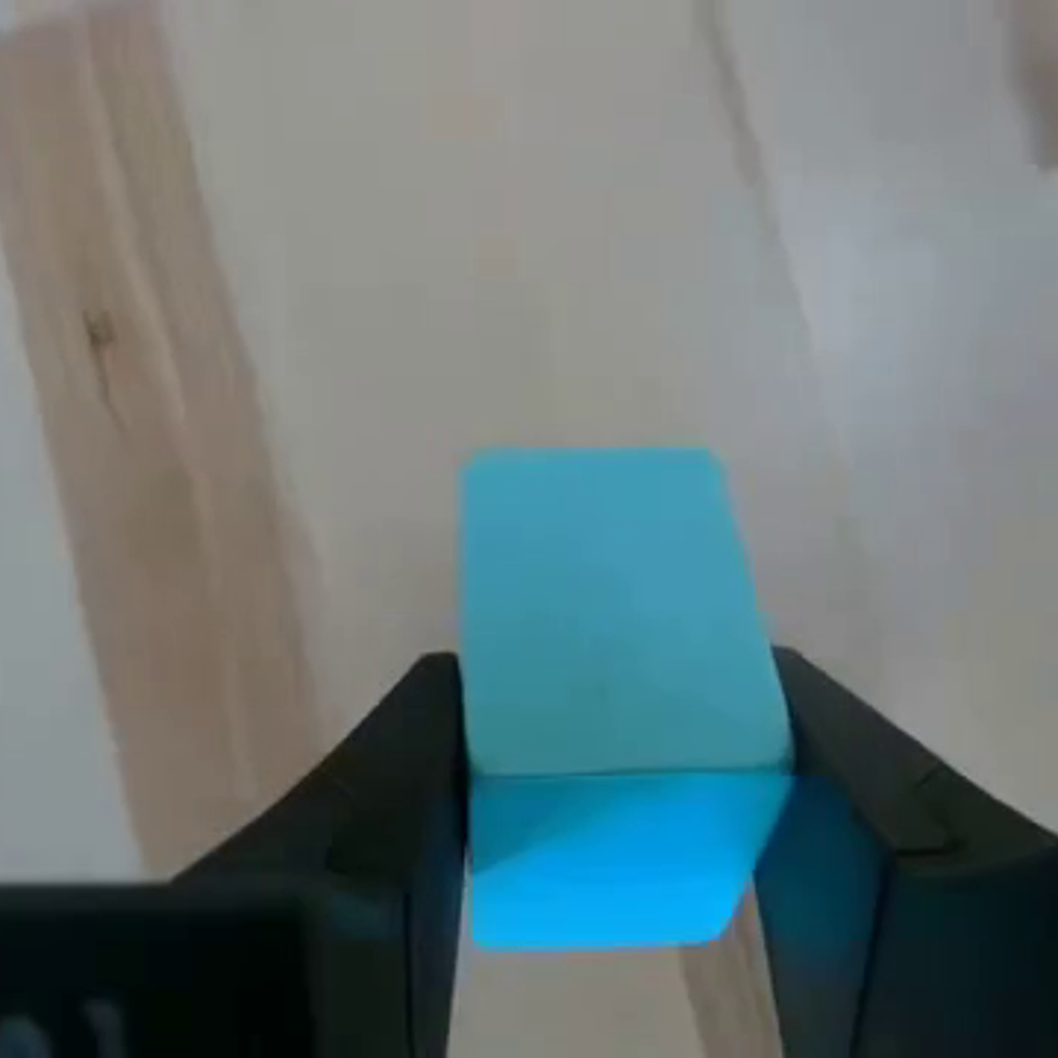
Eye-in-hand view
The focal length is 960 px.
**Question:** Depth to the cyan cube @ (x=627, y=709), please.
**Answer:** The distance between the lens and the cyan cube @ (x=627, y=709) is 8.4 centimetres.

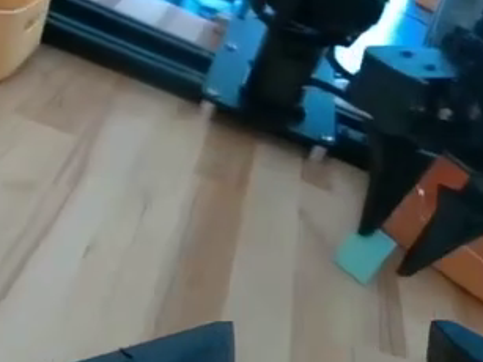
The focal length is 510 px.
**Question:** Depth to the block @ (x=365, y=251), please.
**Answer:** The distance between the lens and the block @ (x=365, y=251) is 37.9 centimetres.

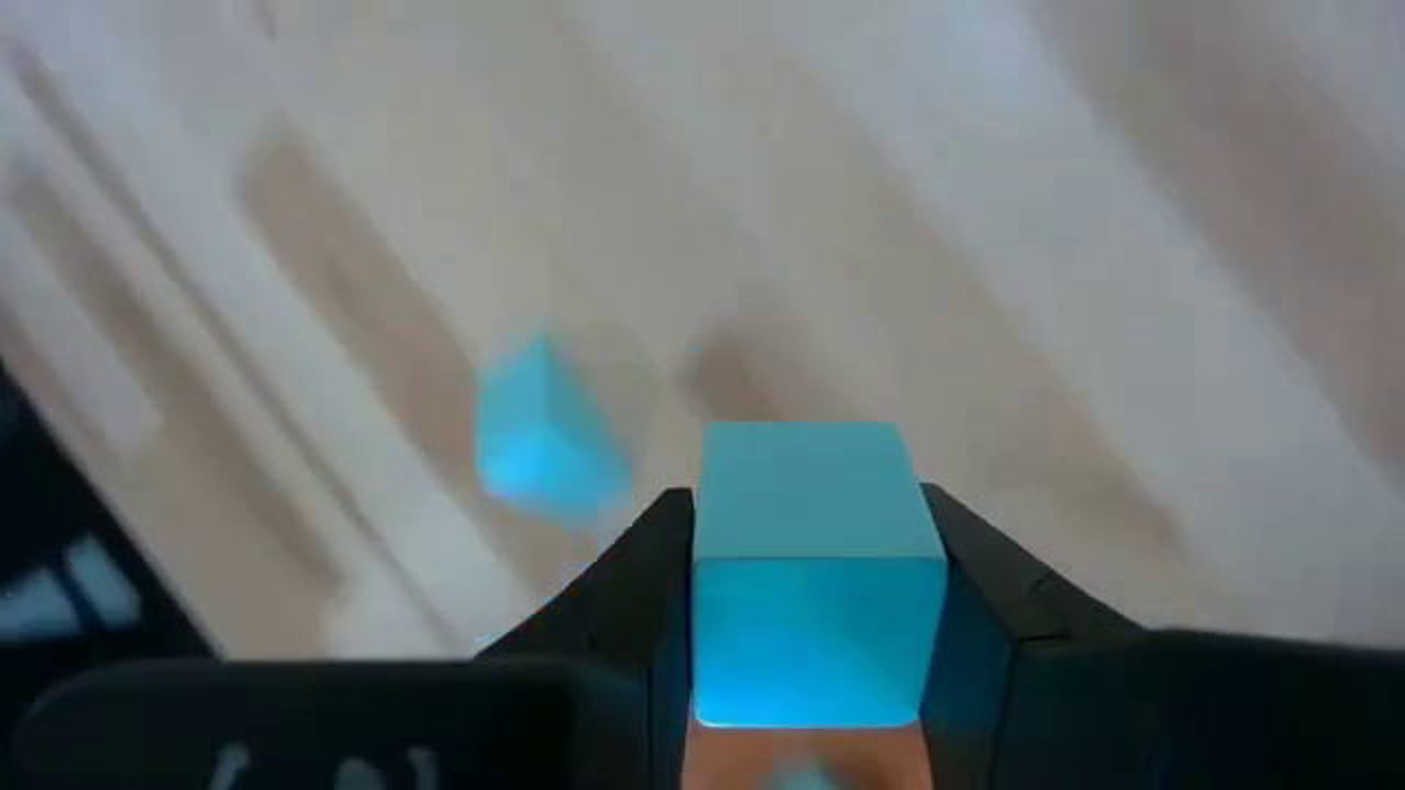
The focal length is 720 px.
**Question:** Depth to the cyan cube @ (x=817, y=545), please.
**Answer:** The distance between the lens and the cyan cube @ (x=817, y=545) is 7.7 centimetres.

